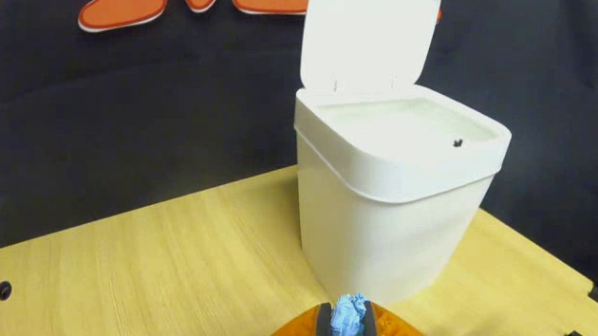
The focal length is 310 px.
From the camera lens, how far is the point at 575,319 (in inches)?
11.69

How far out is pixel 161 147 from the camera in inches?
16.96

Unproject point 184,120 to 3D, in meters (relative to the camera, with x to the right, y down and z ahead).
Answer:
(-0.171, -0.080, 0.424)

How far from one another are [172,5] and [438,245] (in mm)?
464

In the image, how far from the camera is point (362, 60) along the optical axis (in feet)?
1.188

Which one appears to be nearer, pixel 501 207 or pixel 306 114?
pixel 306 114

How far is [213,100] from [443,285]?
18.78 inches

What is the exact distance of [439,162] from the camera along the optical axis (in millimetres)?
216

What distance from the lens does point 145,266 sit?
0.406 m

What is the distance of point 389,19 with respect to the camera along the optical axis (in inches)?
13.15

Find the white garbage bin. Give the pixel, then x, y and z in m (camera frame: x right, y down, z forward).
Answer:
[392, 200], at (0.072, 0.029, 0.225)

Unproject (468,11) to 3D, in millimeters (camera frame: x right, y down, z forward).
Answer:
(406, -458, 583)

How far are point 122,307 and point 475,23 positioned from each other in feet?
3.306

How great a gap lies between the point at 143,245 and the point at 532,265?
70.0cm

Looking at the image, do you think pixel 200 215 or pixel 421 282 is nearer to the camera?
pixel 421 282

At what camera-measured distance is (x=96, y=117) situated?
34.1 centimetres

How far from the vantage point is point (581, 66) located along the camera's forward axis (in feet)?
1.746

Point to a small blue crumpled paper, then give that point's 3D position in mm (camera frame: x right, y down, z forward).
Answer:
[348, 324], at (20, 78, 116)

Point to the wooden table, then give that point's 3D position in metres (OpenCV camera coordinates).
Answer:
[136, 305], at (-0.236, 0.210, 0.341)
